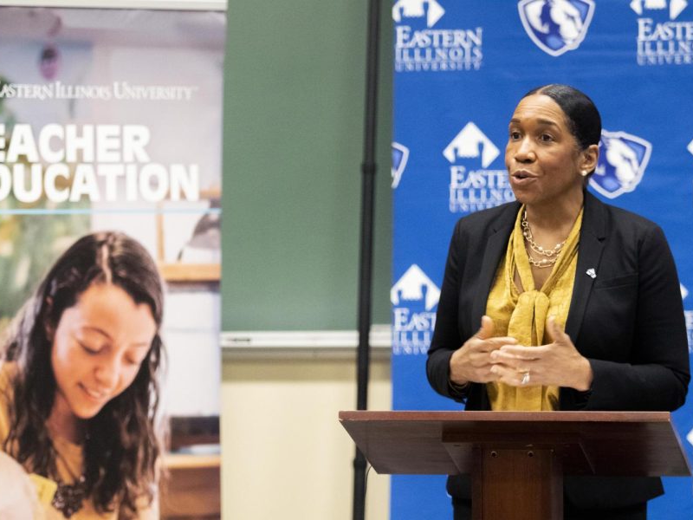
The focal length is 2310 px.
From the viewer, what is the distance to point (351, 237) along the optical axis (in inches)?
366

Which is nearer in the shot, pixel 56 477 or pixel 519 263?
pixel 519 263

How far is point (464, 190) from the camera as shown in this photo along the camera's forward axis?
8.94 meters

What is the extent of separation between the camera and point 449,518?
873cm

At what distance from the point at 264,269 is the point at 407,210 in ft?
2.41

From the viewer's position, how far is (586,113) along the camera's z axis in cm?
532

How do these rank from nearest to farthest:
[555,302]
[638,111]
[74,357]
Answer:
[555,302], [74,357], [638,111]

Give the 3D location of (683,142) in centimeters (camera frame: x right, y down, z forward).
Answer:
(129, -45, 884)

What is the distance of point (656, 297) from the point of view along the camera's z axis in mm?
5120

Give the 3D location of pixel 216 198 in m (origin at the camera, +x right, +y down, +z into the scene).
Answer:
(-0.44, -0.21, 7.83)

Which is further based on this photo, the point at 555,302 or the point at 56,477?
the point at 56,477

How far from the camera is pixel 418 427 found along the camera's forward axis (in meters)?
4.14

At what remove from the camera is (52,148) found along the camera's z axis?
7779mm

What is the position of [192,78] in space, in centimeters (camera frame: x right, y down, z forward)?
(-52, -62, 788)

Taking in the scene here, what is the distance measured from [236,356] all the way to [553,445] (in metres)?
4.99

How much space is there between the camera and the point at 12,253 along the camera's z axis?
7.71 m

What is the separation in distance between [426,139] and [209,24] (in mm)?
1325

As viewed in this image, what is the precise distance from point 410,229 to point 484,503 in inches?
181

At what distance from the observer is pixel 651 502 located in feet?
28.3

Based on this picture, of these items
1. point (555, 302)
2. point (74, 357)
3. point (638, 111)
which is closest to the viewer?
point (555, 302)

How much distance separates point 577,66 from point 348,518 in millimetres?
2005

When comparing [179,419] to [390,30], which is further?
[390,30]

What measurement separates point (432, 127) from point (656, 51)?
2.99 feet
